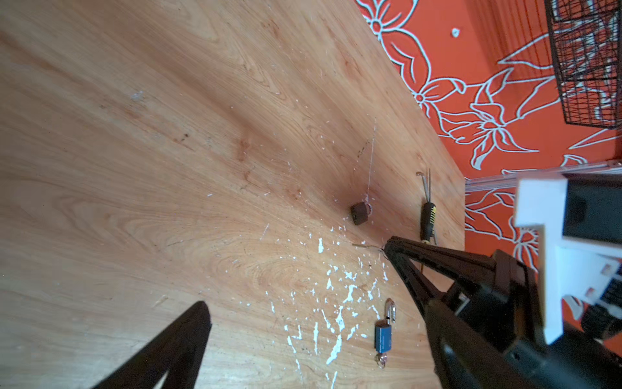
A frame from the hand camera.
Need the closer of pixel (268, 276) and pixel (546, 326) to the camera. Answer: Pixel (546, 326) is nearer the lens.
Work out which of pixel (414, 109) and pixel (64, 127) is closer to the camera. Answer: The nearer one is pixel (64, 127).
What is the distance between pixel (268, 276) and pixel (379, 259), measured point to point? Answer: I get 9 inches.
